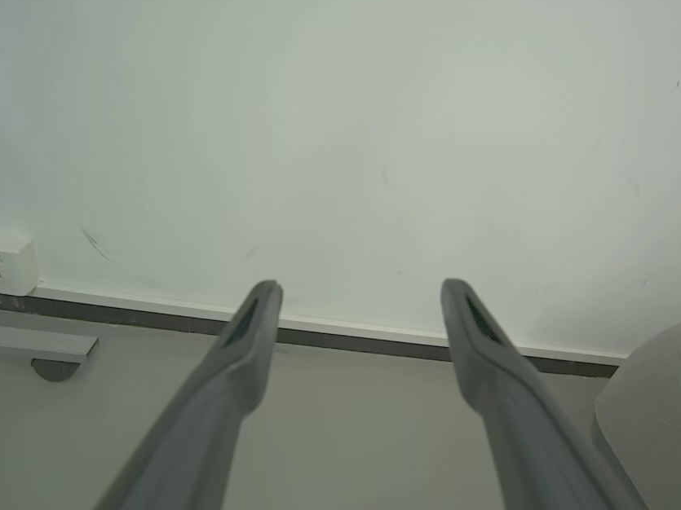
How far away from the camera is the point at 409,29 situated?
0.539 metres

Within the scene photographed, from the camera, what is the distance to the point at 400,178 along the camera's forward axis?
25.40 inches

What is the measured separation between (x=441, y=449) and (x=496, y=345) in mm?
674

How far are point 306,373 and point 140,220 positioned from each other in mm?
401

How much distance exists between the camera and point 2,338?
1.979 ft

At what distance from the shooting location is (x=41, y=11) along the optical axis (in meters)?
0.521

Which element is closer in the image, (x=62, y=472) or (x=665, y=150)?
(x=62, y=472)

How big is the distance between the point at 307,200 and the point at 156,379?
40.0 centimetres

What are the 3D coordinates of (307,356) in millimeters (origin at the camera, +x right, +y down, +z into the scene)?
(-64, 203, 792)

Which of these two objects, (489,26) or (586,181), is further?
(586,181)

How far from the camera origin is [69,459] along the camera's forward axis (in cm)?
54.3

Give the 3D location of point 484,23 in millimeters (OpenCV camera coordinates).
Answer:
(198, -319, 536)

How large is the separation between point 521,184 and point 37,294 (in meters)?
0.873

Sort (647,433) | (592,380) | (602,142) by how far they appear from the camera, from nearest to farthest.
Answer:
(647,433), (602,142), (592,380)

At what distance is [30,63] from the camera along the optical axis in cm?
55.2

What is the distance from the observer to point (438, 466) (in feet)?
2.067

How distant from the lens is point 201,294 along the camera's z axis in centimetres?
75.2

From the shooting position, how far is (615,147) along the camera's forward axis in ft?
2.041

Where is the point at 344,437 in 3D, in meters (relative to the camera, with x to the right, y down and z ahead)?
(0.007, 0.303, 0.649)

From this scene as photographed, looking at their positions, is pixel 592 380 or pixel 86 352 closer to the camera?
pixel 86 352

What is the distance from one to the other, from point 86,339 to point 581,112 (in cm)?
85.0

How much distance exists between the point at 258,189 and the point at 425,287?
354 millimetres

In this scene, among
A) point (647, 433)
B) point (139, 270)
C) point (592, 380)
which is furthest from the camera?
point (592, 380)
